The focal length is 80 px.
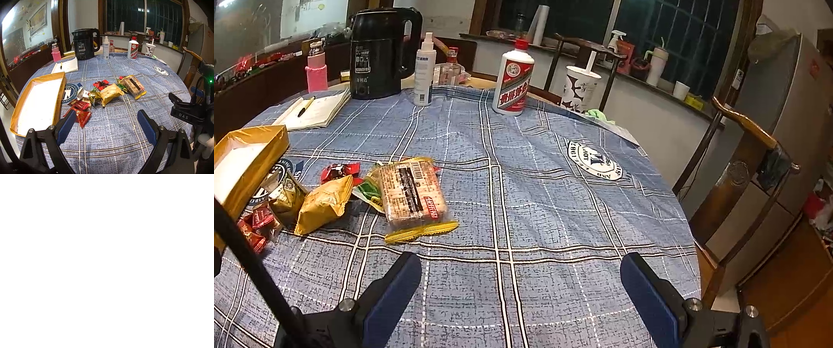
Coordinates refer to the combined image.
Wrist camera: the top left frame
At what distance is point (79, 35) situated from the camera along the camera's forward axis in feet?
1.52

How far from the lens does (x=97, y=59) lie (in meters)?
0.58

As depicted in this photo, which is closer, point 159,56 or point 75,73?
point 75,73

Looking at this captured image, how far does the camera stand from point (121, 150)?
155 mm

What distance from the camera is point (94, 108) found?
10.08 inches

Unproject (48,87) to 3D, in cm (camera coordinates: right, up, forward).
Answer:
(-28.0, 0.4, 32.7)

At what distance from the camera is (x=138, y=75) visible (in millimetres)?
405

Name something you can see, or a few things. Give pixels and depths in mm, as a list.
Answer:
- open white notebook [66, 65]: 489 mm
- pink-sleeved bottle [56, 53]: 603 mm
- black electric kettle [85, 44]: 504 mm

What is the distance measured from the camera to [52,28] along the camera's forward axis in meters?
1.12

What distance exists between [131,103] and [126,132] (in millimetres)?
108

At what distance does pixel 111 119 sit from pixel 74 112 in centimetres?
14.8

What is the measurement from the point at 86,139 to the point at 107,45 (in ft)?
1.73

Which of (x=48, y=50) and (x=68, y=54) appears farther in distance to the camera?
(x=48, y=50)

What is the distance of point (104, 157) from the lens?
0.14 meters

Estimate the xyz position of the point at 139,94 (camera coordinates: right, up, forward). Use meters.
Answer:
(0.124, -0.023, 0.285)

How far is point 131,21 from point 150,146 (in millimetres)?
1786

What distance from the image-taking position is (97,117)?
229 mm

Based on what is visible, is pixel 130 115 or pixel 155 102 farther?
pixel 155 102
